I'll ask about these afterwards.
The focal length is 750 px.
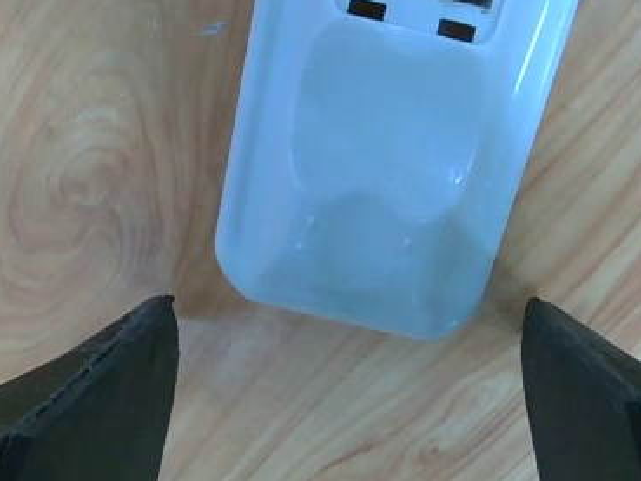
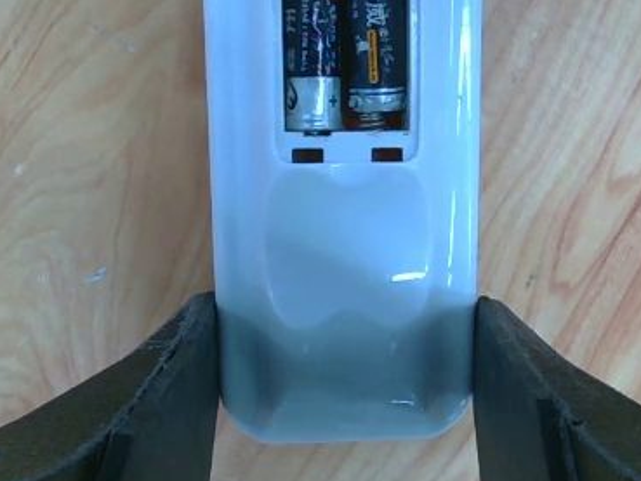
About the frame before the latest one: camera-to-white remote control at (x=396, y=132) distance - 12.2 centimeters
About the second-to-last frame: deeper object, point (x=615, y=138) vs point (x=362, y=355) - Point (x=362, y=355)
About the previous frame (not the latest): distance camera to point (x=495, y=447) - 16.3 centimeters
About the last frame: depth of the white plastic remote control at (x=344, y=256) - 13.4 centimeters
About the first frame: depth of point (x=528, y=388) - 13.9 centimeters
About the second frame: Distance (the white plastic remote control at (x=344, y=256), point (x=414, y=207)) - 1.5 centimeters
